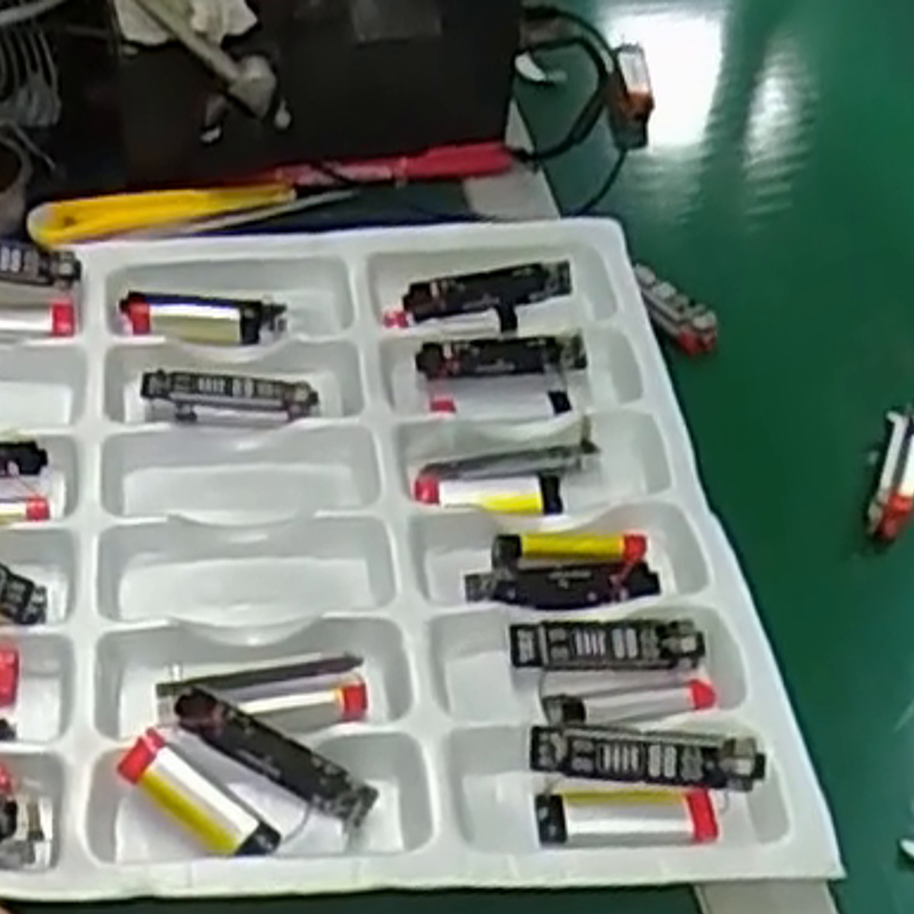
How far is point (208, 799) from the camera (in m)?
0.45
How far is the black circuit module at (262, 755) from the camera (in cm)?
46.6
